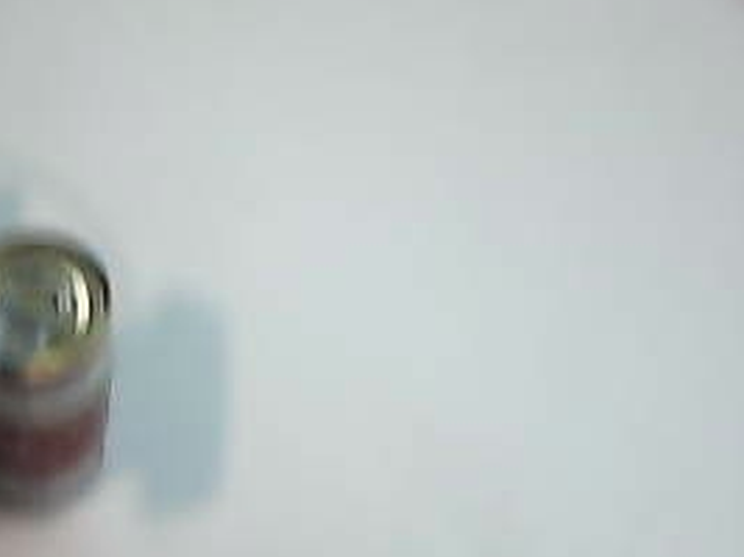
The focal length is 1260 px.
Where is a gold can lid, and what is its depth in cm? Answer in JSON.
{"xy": [26, 307], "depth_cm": 40.4}
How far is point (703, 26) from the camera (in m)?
0.67
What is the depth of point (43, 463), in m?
0.46
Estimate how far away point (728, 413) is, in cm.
55.6
